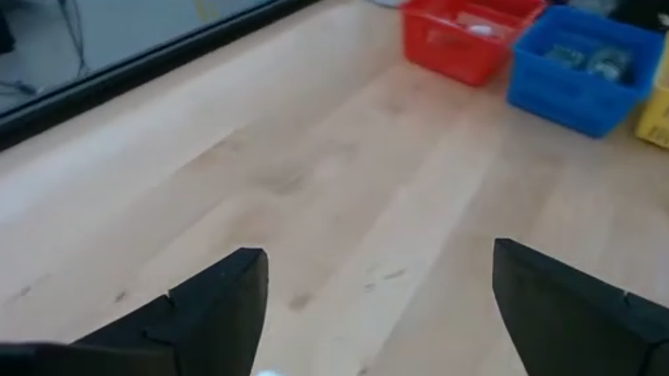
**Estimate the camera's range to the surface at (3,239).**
I'd say 0.259 meters.

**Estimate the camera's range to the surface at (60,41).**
I'd say 2.096 meters.

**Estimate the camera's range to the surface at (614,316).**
I'd say 0.066 meters.

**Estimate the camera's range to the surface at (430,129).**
I'd say 0.373 meters.

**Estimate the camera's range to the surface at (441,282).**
I'd say 0.259 meters.

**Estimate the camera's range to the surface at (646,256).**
I'd say 0.284 meters.

